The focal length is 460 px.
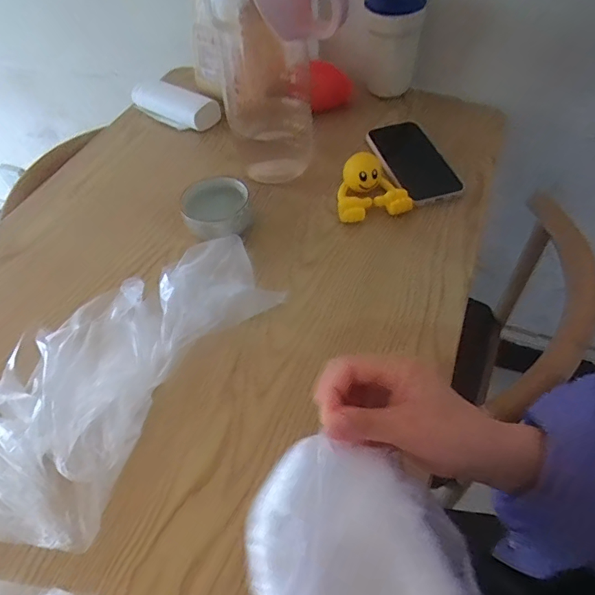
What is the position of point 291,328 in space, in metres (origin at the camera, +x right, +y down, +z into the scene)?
(-0.006, 0.030, 0.453)

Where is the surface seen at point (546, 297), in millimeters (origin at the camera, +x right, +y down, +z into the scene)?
(541, -1, 989)

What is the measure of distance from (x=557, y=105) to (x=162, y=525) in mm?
688

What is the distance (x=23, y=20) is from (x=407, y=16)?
32.33 inches

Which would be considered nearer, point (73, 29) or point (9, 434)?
point (9, 434)

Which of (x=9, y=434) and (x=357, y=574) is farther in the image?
(x=9, y=434)

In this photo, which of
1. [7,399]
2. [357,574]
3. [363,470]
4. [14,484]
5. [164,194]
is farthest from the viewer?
[164,194]

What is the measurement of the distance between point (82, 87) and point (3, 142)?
39.3 cm

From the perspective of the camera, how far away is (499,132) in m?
0.700

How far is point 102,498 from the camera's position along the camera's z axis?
333 mm

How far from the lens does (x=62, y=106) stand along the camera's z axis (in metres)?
1.085

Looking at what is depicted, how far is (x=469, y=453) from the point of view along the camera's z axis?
0.962 ft

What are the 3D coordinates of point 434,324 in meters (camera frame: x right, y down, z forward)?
(0.141, 0.028, 0.468)

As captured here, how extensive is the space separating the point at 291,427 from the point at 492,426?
17.0 centimetres

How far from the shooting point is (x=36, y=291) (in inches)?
21.89

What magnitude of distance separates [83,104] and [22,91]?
0.537ft

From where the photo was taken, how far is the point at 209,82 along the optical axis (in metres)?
0.704

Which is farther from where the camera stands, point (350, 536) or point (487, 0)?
point (487, 0)

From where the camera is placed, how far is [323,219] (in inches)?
22.39

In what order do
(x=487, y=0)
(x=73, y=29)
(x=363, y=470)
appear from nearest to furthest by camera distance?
(x=363, y=470) → (x=487, y=0) → (x=73, y=29)

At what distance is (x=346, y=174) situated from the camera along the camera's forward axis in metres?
0.575

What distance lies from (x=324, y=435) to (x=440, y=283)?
282 mm

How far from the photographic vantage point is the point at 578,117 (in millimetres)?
650
